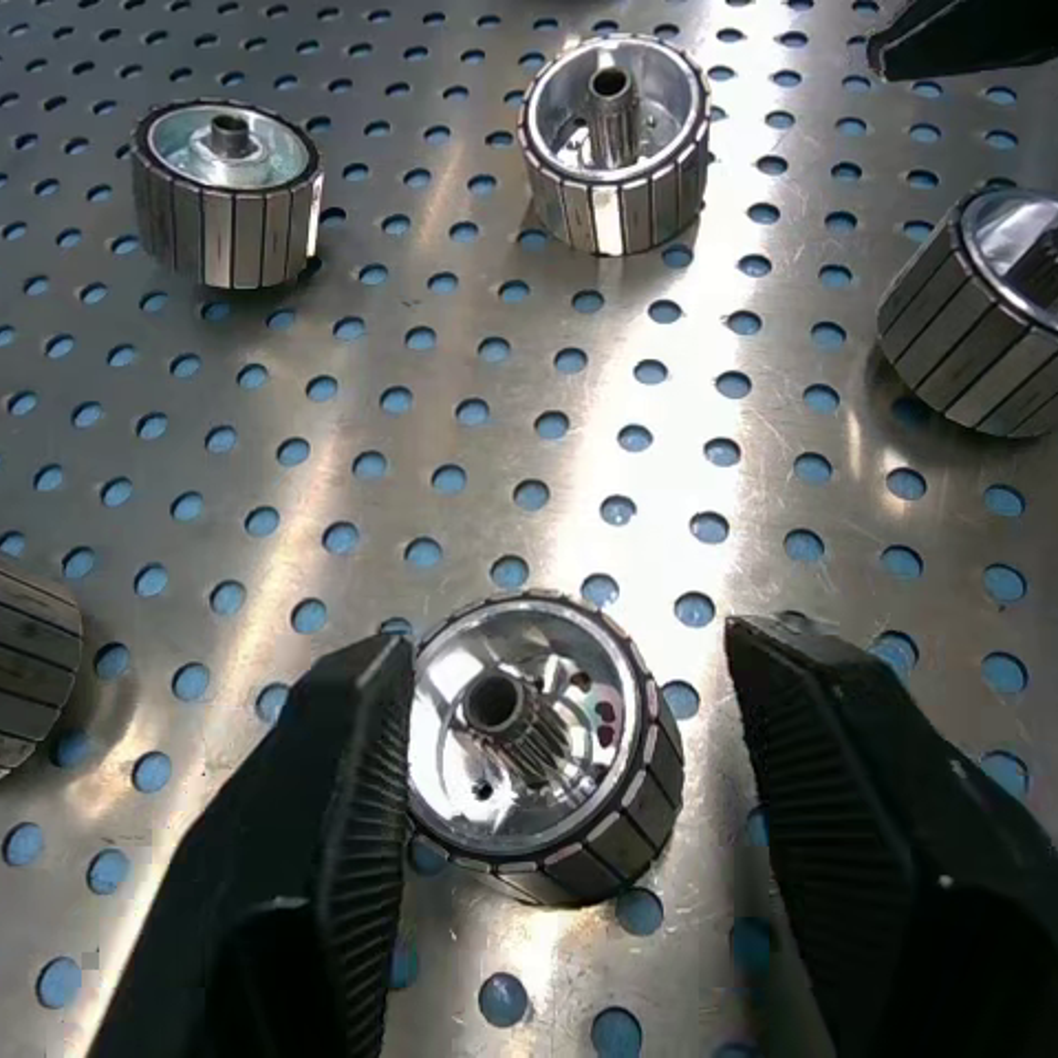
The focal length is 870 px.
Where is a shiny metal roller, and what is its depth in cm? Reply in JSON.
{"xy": [611, 126], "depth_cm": 17.8}
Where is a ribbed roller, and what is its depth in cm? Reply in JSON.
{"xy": [230, 177], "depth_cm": 18.3}
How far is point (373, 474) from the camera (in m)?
0.18
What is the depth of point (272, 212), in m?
0.18
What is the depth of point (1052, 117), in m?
0.21
